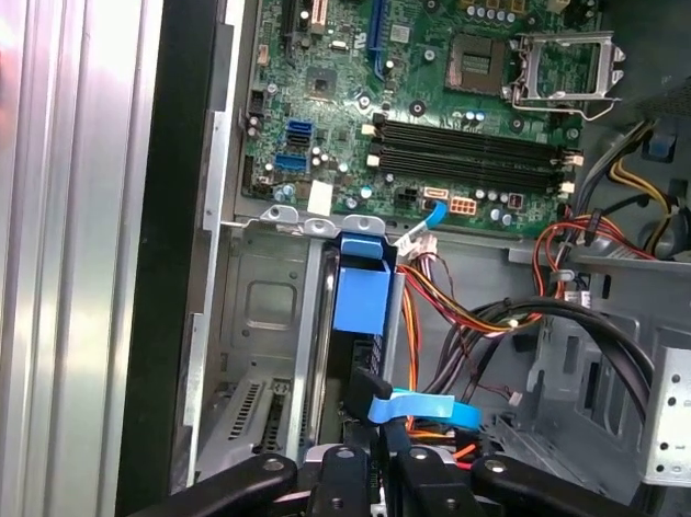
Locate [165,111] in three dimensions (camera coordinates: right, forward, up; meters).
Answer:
(-0.066, 0.157, 0.054)

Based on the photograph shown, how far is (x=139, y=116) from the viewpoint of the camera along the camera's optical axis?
0.327 m

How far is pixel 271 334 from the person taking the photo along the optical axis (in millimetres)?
338

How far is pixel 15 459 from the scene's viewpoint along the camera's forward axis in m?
0.332

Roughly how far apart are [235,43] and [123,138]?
0.205 metres

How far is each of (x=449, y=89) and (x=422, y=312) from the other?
0.169 meters

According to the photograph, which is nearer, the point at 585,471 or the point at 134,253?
the point at 585,471

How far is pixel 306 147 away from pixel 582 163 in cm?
21.6

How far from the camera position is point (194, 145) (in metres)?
0.159

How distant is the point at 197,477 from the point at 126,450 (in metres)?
0.039

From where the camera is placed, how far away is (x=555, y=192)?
32.5 centimetres

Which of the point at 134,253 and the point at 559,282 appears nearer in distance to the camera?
the point at 559,282

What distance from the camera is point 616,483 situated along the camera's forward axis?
0.826 feet

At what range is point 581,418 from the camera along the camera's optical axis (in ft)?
0.937

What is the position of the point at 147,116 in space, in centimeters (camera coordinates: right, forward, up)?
(-15.0, 32.7, 10.8)

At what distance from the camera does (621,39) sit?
30.9cm

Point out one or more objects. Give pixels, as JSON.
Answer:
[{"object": "blue data cable", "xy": [421, 409]}]

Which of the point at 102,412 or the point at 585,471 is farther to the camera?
the point at 102,412
